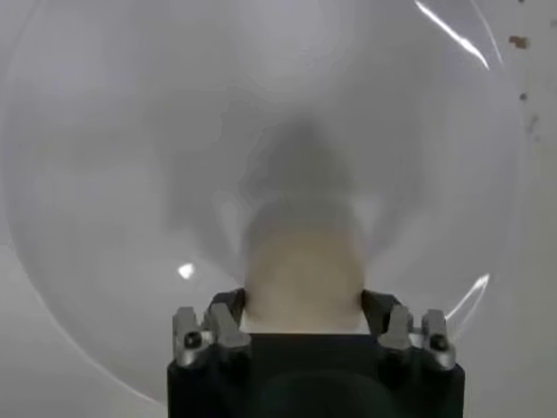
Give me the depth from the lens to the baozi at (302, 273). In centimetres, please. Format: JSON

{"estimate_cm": 22.6}

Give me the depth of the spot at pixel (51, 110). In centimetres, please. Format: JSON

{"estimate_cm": 22.2}

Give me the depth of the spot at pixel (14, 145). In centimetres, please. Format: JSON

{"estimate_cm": 22.5}

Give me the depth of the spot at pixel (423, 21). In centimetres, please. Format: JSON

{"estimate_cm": 23.0}

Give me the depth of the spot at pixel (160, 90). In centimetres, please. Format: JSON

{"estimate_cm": 22.8}

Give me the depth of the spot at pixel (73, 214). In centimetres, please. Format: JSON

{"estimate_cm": 23.0}

